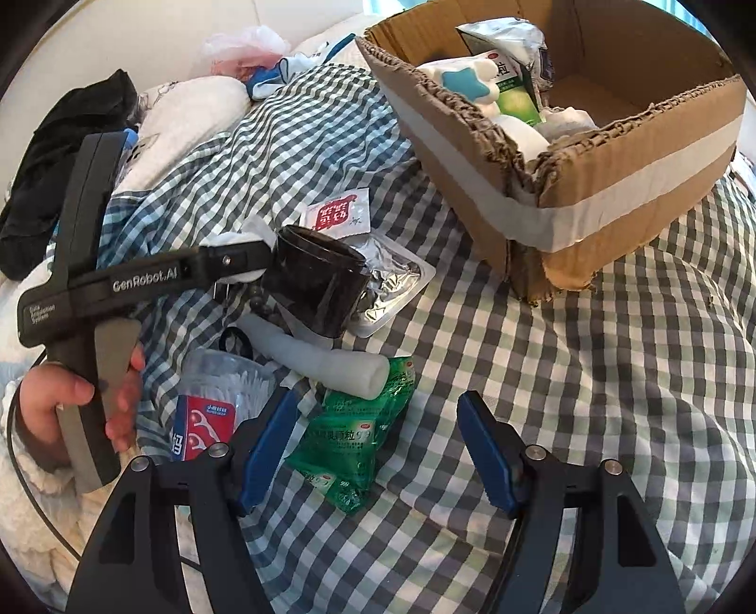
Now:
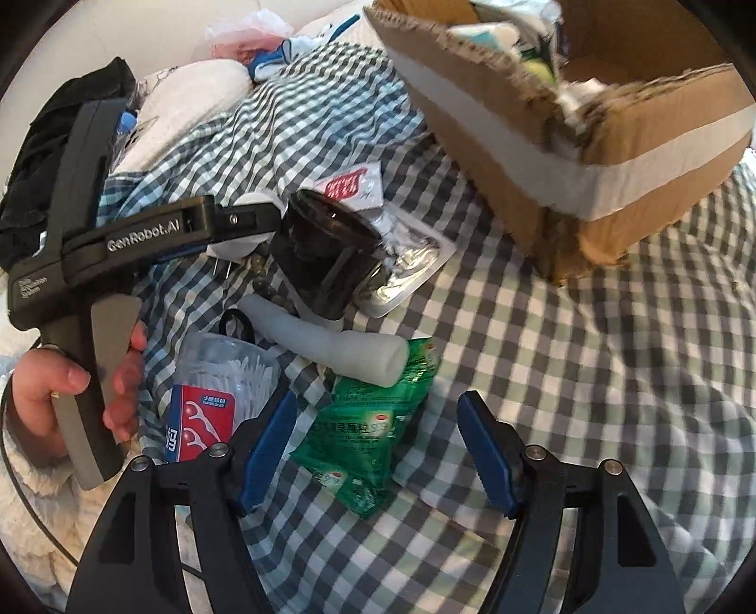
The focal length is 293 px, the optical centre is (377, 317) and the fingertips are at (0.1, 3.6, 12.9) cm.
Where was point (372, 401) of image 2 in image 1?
[357, 411]
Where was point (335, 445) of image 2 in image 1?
[325, 451]
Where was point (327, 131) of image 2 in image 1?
[321, 156]
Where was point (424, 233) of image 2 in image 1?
[407, 258]
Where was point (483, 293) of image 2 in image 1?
[460, 314]
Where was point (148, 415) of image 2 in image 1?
[150, 425]
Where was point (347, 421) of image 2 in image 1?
[335, 429]
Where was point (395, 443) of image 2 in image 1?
[377, 449]
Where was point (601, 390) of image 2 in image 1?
[570, 403]
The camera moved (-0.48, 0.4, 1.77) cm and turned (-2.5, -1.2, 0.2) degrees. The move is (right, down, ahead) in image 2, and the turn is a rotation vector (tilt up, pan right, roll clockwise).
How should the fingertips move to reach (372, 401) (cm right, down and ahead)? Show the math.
Same point in image 1: (357, 411)
Lens distortion: small
Corrected for the turn = (357, 411) rotated by (2.5, 1.2, -0.2) degrees = (364, 397)
Shift in x = 364 - 372 = -8 px, too small to triangulate
Depth ≈ 13.2 cm
Right of the camera = (x - centre x) * depth / focal length = (372 - 377) * 13.2 / 293 = -0.2 cm
Down from the camera = (y - centre y) * depth / focal length = (401 - 317) * 13.2 / 293 = 3.8 cm
From the fingertips = (right, down, depth) - fingertips = (-0.2, 3.8, 13.2) - (0.1, 3.6, 12.9) = (-0.3, 0.2, 0.3) cm
If I closed now, would that point be between the fingertips? yes
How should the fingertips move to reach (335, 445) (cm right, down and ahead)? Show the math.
Same point in image 1: (325, 451)
Lens distortion: small
Corrected for the turn = (325, 451) rotated by (2.5, 1.2, -0.2) degrees = (333, 436)
Shift in y = 436 - 445 = -9 px, too small to triangulate
Depth ≈ 13.2 cm
Right of the camera ≈ -2.0 cm
Down from the camera ≈ 6.2 cm
From the fingertips = (right, down, depth) - fingertips = (-2.0, 6.2, 13.2) - (0.1, 3.6, 12.9) = (-2.1, 2.6, 0.3) cm
If I closed now, would that point be between the fingertips? no
